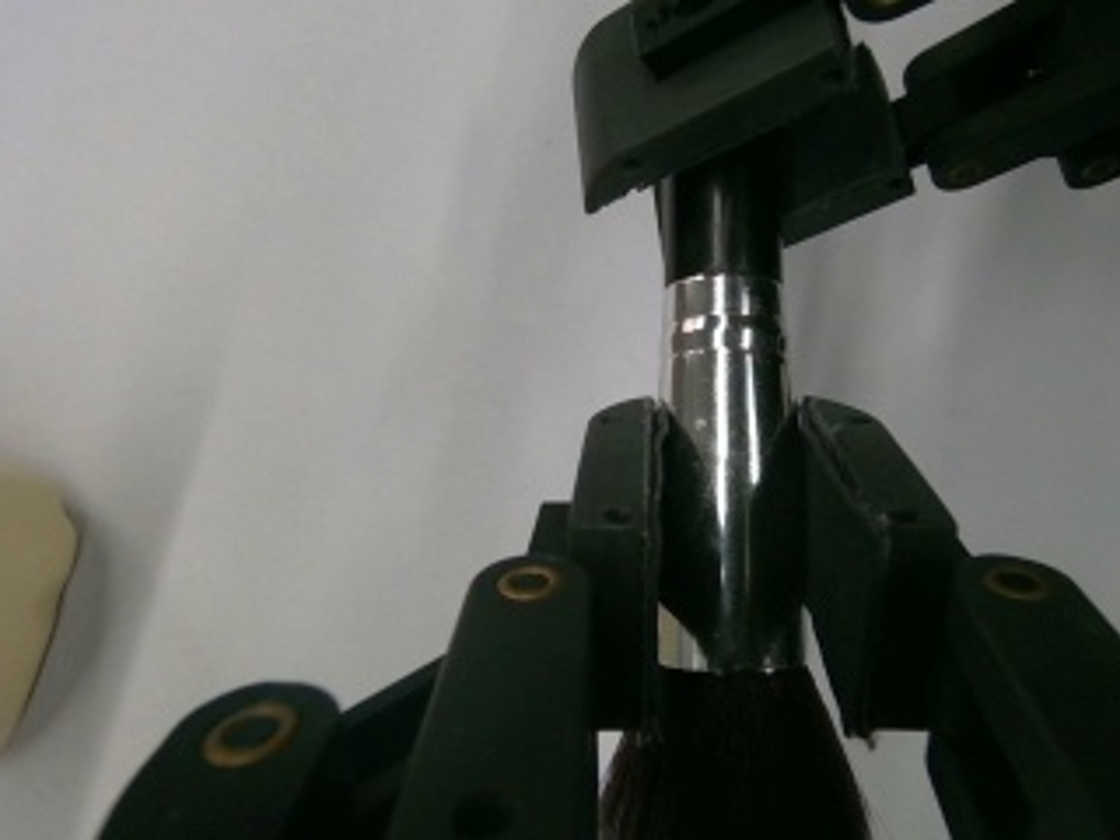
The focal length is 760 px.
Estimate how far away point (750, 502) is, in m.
0.086
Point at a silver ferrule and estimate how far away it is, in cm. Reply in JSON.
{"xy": [729, 579], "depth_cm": 8.4}
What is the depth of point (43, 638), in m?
0.204
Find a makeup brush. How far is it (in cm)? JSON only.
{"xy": [729, 771], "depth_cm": 7.7}
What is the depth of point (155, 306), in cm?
22.2
